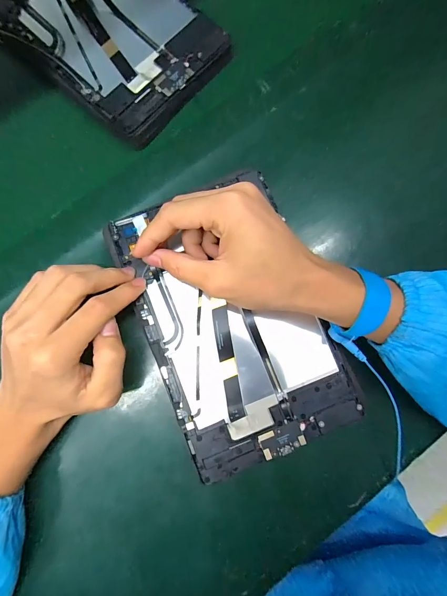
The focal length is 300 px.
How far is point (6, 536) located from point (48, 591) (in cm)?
7.6

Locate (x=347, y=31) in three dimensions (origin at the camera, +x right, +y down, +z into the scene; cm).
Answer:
(21.0, -45.1, 51.2)

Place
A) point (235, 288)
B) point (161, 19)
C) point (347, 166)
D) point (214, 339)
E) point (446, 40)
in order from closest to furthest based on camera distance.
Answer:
point (235, 288), point (214, 339), point (161, 19), point (446, 40), point (347, 166)

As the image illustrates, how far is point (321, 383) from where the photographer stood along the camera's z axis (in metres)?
0.259

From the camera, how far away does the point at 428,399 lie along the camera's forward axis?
0.803ft

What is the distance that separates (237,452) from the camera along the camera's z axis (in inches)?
9.93

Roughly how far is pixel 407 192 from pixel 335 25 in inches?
12.24

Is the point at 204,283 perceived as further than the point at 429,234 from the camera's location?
No

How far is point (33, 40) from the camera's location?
302mm

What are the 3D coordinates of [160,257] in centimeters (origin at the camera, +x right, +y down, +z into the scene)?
(-5.1, -3.3, 24.2)

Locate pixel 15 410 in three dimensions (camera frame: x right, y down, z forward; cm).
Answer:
(-16.0, 8.6, 23.2)

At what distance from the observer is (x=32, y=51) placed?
0.305 m

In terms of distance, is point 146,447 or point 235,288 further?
point 146,447

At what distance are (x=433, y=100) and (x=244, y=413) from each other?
21.73 inches

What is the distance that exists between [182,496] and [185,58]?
0.419m

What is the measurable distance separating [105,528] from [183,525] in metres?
0.068

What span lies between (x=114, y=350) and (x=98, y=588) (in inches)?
8.47

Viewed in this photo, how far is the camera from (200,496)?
27.1 centimetres

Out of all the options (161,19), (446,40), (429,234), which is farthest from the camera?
(429,234)

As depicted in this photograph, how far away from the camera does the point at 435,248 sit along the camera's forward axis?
0.554 metres

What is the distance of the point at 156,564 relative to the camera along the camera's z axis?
0.860 feet

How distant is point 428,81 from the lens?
1.518 feet

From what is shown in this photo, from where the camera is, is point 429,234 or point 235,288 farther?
point 429,234
